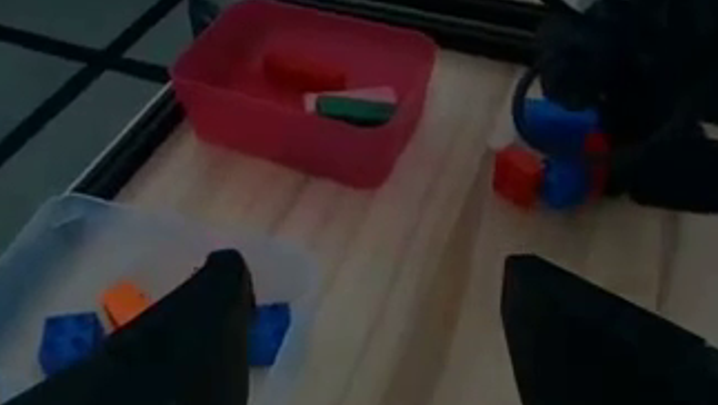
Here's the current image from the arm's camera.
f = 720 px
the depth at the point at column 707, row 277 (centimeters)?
48.4
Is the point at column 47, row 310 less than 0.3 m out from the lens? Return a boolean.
false
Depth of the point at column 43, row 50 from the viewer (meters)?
2.150
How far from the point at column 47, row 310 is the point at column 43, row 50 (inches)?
76.0
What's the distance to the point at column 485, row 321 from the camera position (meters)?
0.463
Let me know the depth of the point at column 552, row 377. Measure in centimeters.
9.2
